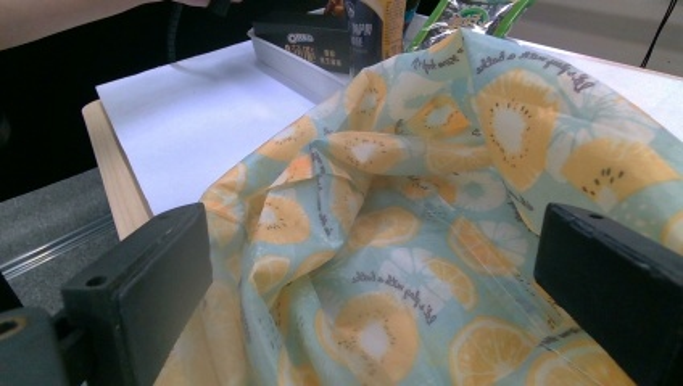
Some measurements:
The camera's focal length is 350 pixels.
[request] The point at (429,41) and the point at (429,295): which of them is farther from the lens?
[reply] The point at (429,41) is further.
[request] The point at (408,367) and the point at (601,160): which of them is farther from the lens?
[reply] The point at (408,367) is further.
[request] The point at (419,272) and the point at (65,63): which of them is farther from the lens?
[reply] The point at (65,63) is further.
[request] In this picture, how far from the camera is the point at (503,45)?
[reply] I'd say 150 millimetres.
